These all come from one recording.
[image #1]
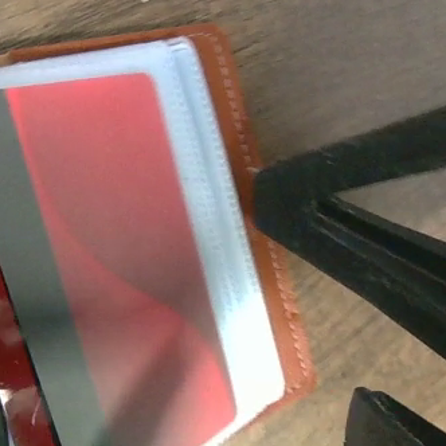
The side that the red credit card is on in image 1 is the left.
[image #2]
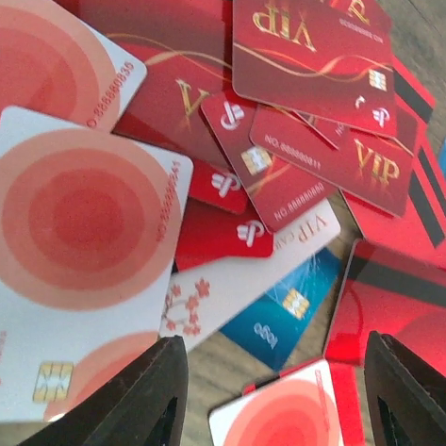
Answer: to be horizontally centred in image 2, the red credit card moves left.
